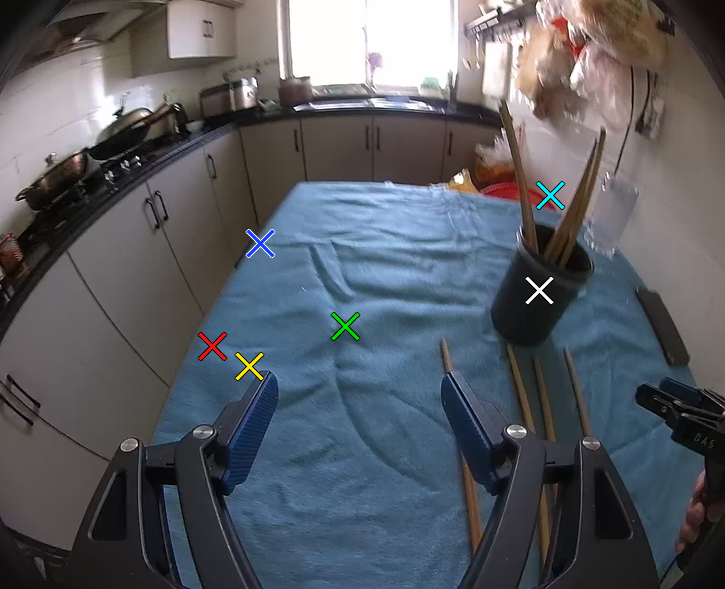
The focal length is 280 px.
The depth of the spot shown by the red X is twenty-four centimetres.
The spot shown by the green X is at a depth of twenty-seven centimetres.
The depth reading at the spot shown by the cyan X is eighty-three centimetres.
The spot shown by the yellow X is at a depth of twenty-three centimetres.
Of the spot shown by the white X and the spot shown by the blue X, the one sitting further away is the spot shown by the blue X.
